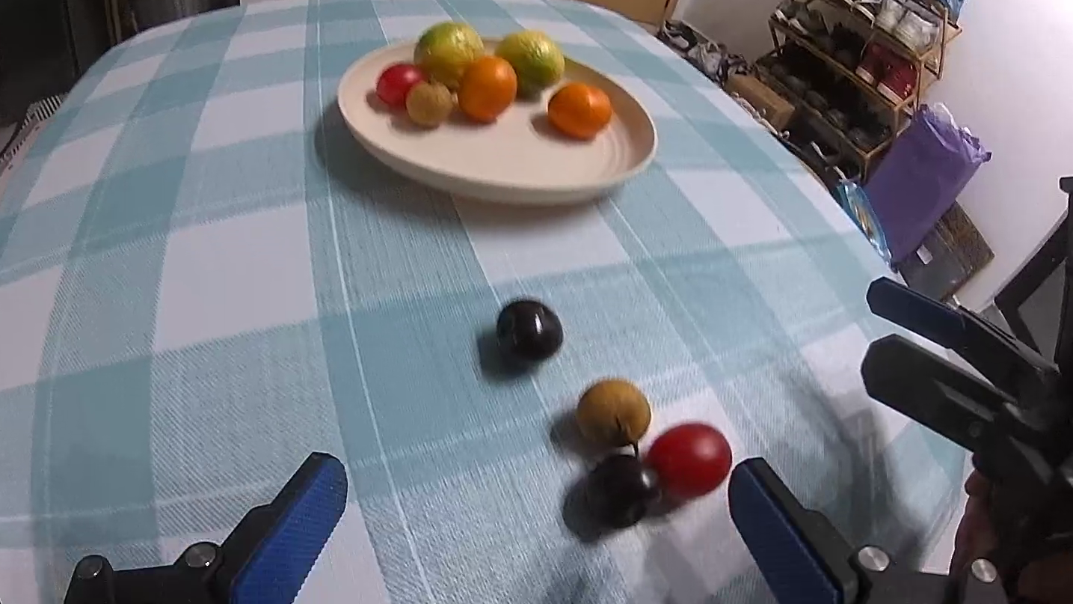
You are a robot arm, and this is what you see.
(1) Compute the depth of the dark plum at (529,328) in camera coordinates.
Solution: 7.5 inches
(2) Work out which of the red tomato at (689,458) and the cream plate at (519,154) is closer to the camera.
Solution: The red tomato
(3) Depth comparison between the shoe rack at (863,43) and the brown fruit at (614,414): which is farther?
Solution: The shoe rack
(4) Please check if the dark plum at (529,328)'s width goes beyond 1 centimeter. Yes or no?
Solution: Yes
